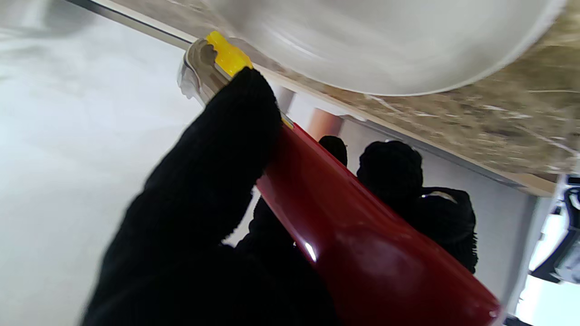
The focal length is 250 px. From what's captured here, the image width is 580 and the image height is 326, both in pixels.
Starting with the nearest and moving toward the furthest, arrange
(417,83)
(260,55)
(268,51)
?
(417,83)
(268,51)
(260,55)

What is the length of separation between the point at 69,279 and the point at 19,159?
245 mm

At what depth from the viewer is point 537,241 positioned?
60.6 cm

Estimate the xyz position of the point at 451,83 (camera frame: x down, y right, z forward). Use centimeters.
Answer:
(-7.3, 13.7, 21.3)

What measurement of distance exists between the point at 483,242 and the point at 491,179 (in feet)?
0.50

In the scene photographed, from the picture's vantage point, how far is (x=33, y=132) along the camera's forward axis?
46.4cm

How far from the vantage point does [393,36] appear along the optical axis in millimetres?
218

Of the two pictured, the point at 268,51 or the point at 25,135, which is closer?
the point at 268,51

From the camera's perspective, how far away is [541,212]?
2.000ft

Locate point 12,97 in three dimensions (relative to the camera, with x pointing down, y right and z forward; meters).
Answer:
(-0.131, -0.532, 0.457)

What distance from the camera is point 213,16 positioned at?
32.6 centimetres

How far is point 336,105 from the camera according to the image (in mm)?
492

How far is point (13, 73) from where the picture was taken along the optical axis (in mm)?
458

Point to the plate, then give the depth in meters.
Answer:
[407,54], 0.226 meters

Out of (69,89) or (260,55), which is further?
(69,89)

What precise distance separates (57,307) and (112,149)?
0.30 m

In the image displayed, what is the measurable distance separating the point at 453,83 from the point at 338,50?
0.372ft

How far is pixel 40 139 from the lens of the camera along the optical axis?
0.47m

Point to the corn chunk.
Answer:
[229,57]
